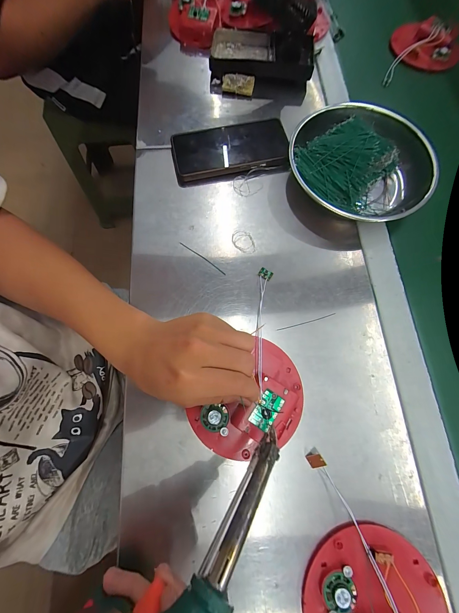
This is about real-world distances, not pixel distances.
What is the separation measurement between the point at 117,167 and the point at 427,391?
1.621 meters

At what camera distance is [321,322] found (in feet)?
0.956

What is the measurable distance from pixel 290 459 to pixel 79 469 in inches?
10.84

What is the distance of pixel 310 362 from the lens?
27.7 cm

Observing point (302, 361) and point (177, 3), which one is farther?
point (177, 3)

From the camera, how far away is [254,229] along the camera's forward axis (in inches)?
12.80

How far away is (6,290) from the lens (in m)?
0.263

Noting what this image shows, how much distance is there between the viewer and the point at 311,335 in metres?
0.287

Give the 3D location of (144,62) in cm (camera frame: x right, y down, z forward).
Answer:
(-22.3, -63.7, 64.3)

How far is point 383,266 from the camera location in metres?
0.319

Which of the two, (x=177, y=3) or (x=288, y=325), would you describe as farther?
(x=177, y=3)

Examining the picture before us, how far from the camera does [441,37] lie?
436 millimetres

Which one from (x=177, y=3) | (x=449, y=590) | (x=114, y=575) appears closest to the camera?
(x=114, y=575)

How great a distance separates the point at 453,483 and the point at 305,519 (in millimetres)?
156

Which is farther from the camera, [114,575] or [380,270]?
[380,270]

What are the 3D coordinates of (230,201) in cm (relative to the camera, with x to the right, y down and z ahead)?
(0.1, -14.4, 33.7)

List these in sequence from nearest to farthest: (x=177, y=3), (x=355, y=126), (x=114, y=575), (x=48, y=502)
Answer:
(x=114, y=575), (x=48, y=502), (x=355, y=126), (x=177, y=3)

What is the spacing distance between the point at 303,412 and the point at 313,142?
35.1 cm

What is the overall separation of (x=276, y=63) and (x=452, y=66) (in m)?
0.353

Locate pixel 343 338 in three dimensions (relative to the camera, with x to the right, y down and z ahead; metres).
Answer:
(0.132, 0.038, 0.286)

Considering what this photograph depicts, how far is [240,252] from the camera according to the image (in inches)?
12.42

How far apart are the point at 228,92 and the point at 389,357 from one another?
0.463 m

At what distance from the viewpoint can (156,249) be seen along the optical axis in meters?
0.317
